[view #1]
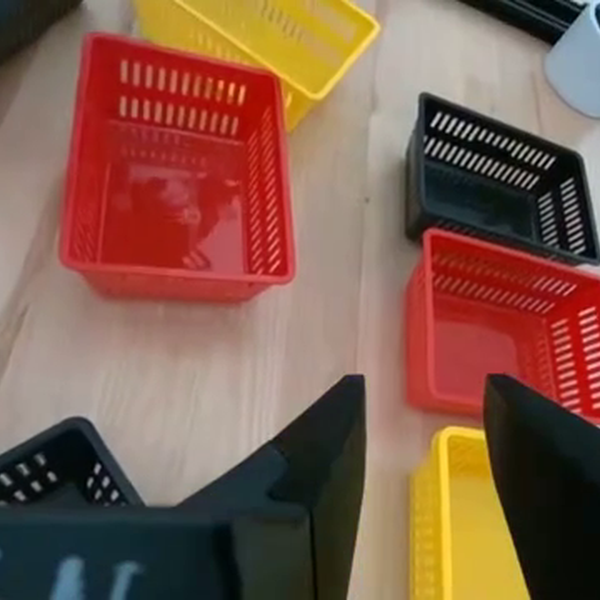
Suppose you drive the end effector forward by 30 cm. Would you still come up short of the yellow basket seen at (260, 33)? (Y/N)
Y
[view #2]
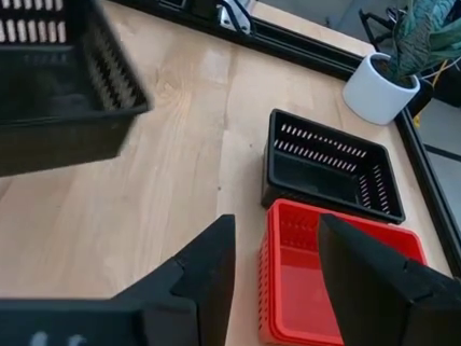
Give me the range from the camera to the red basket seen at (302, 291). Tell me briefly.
Looks like 32.6 cm.
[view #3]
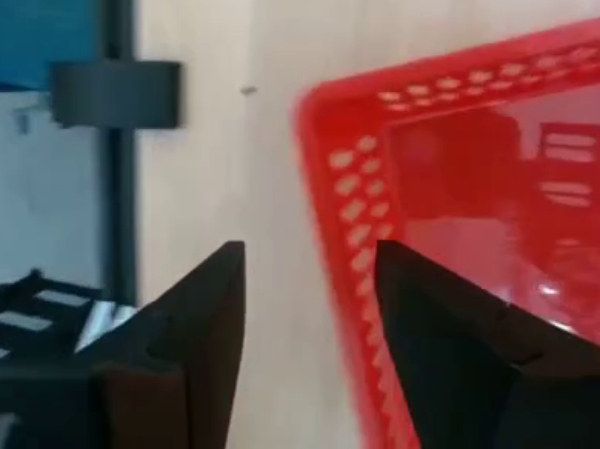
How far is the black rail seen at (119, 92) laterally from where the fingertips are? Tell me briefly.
Roughly 6.4 cm left.
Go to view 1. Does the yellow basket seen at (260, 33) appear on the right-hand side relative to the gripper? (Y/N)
N
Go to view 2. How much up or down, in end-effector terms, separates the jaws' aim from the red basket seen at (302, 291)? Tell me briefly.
Shift 16.6 cm down to line up.
